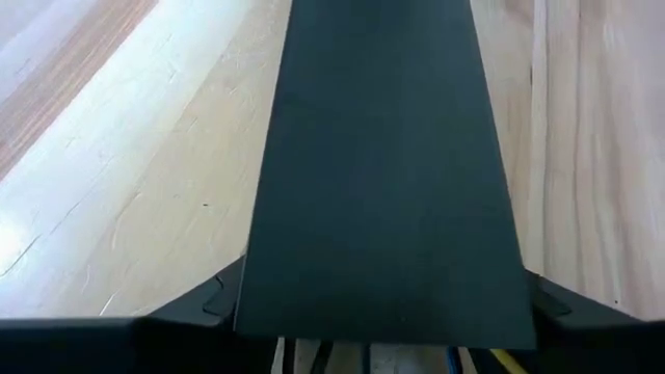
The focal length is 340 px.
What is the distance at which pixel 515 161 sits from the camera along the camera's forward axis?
0.451ft

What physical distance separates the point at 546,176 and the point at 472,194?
3.33 inches

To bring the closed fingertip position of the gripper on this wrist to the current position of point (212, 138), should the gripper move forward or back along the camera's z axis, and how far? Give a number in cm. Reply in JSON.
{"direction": "forward", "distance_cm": 3.2}

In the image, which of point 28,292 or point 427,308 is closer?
point 427,308

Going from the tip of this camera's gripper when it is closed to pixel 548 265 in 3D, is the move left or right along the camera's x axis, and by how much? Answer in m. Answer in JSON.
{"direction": "right", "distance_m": 0.069}

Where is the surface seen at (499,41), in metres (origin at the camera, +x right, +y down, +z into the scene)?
(0.080, -0.073, 0.163)

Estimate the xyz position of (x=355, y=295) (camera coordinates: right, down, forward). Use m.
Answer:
(0.004, 0.020, 0.064)

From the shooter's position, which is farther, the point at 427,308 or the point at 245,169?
the point at 245,169

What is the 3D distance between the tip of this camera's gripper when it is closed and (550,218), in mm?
77

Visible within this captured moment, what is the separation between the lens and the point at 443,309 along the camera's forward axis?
6.2 centimetres

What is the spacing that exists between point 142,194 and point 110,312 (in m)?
0.044

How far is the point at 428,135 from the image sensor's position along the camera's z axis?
0.079 m

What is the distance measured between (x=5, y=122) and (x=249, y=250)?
15.4cm

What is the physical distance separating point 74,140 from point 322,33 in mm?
120

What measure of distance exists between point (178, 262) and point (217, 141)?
0.168 ft

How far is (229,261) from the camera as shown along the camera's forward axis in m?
0.124

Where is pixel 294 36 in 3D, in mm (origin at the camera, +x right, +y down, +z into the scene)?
(-11, -41, 90)

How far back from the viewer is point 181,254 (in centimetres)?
12.4

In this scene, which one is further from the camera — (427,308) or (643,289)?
(643,289)

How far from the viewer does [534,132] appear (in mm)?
143

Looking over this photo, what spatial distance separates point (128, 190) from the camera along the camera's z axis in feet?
0.436

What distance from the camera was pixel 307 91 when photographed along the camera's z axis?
0.273 ft

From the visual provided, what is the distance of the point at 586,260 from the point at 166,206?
0.530 feet

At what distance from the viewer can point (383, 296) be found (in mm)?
64

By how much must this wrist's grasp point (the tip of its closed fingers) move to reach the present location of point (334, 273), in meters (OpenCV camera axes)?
(-0.010, -0.003, -0.044)
